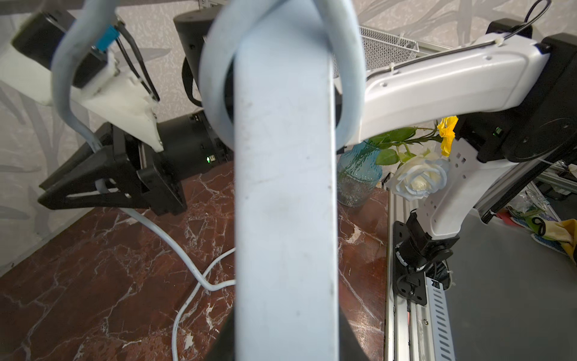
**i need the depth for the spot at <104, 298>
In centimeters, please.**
Approximately 37.5 cm

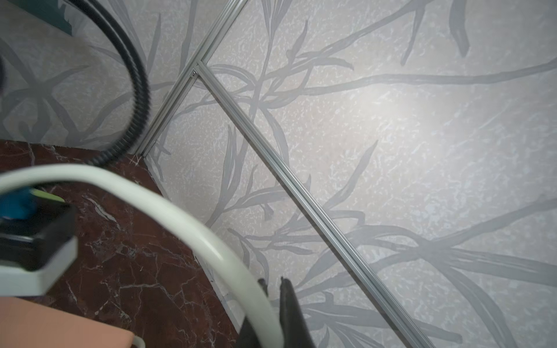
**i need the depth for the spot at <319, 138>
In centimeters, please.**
Approximately 50.9 cm

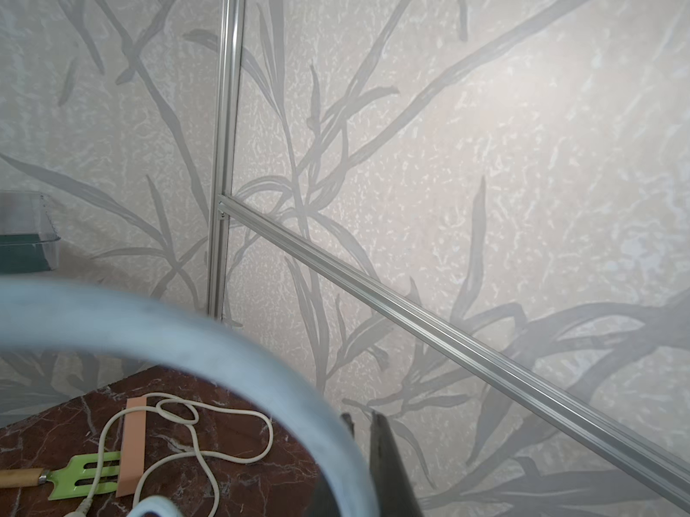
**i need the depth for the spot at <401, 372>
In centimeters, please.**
Approximately 50.2 cm

